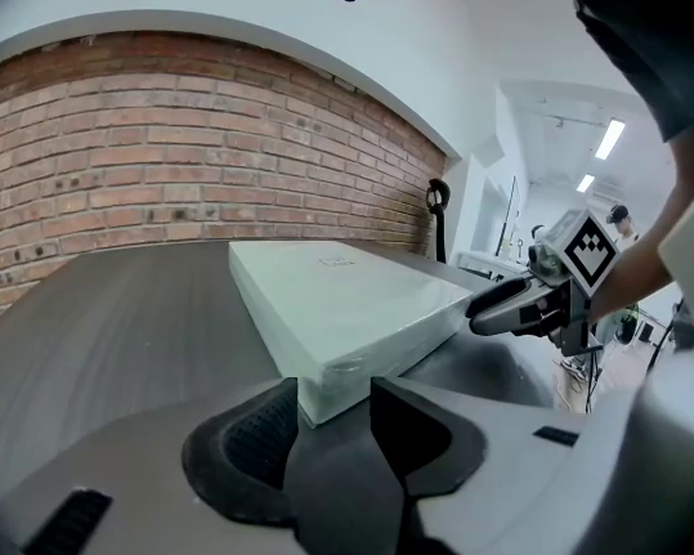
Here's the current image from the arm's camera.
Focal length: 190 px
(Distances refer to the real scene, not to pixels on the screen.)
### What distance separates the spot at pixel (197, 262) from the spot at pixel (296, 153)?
Measured point to point, the spot at pixel (197, 262) and the spot at pixel (296, 153) are 523 mm apart.

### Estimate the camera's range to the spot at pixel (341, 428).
Relative to the camera, the spot at pixel (341, 428) sits at a depth of 116 mm.

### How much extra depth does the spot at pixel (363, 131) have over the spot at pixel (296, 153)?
The extra depth of the spot at pixel (363, 131) over the spot at pixel (296, 153) is 138 mm.

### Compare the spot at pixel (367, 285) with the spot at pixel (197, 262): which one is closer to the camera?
Depth-wise, of the spot at pixel (367, 285) and the spot at pixel (197, 262), the nearer is the spot at pixel (367, 285).

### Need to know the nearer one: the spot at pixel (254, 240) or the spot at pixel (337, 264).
Out of the spot at pixel (254, 240) and the spot at pixel (337, 264), closest to the camera is the spot at pixel (337, 264).

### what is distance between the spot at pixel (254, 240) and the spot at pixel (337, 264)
From the spot at pixel (254, 240) to the spot at pixel (337, 264) it is 527 mm.

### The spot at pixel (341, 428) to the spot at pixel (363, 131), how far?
The spot at pixel (341, 428) and the spot at pixel (363, 131) sit about 1021 mm from each other.

